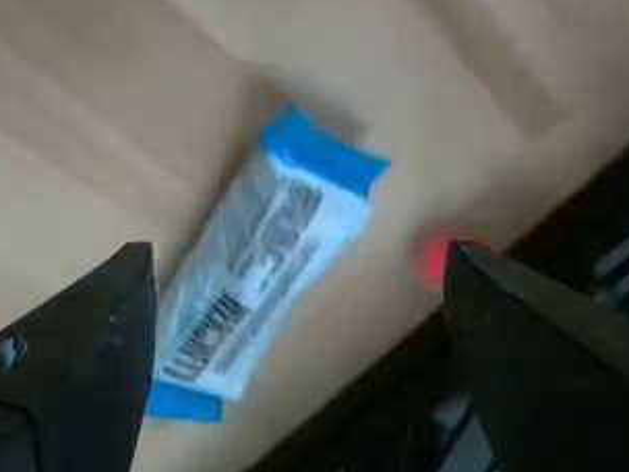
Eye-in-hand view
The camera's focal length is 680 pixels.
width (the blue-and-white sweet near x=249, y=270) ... 3 centimeters
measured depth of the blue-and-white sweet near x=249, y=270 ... 16 centimeters
